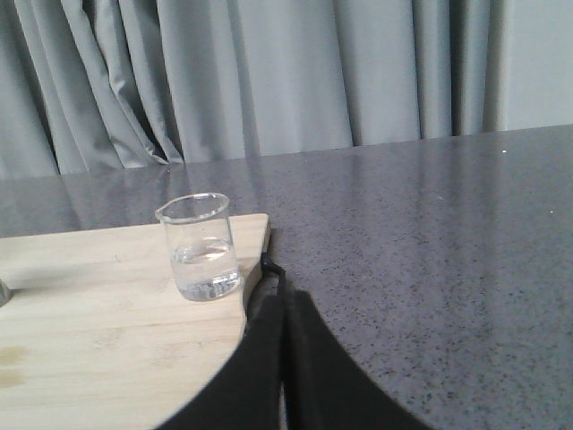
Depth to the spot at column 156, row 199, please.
Close to 589mm.

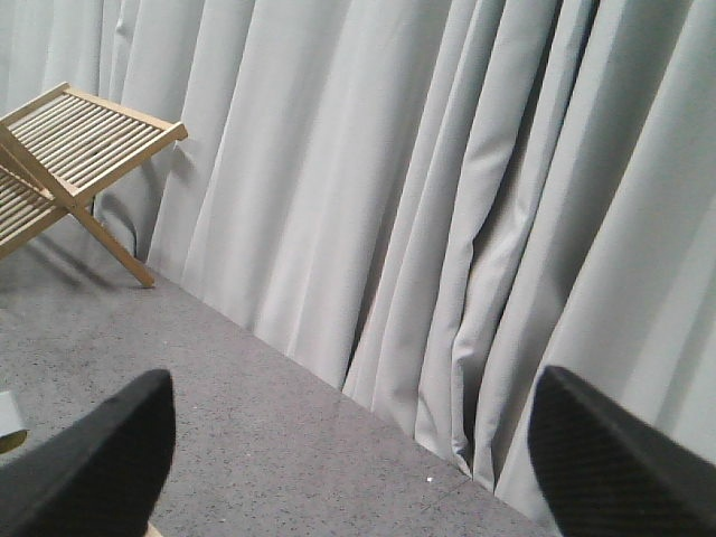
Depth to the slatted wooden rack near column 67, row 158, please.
Close to 872mm.

